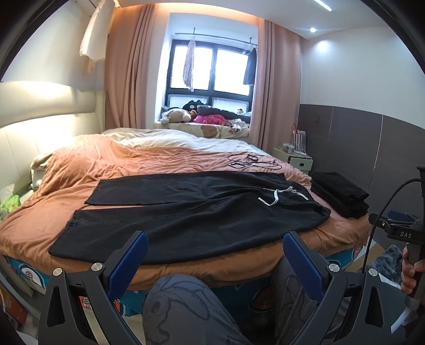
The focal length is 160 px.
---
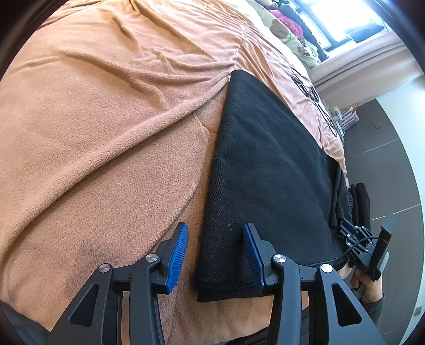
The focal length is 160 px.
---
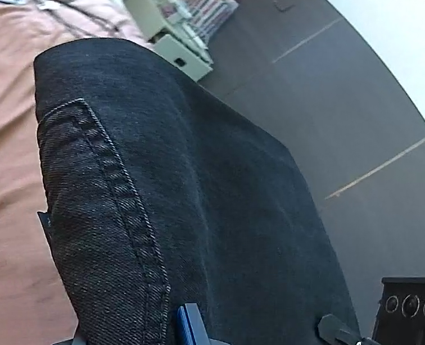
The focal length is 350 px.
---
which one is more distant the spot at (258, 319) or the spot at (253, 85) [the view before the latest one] the spot at (253, 85)
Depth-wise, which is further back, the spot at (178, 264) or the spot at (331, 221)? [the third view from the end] the spot at (331, 221)
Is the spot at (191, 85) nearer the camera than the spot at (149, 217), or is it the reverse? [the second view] the spot at (149, 217)
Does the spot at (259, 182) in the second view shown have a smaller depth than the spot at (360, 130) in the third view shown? yes
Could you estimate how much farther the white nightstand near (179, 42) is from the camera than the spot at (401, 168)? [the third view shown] 0.24 metres
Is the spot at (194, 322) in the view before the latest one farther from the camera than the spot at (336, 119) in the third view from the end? no
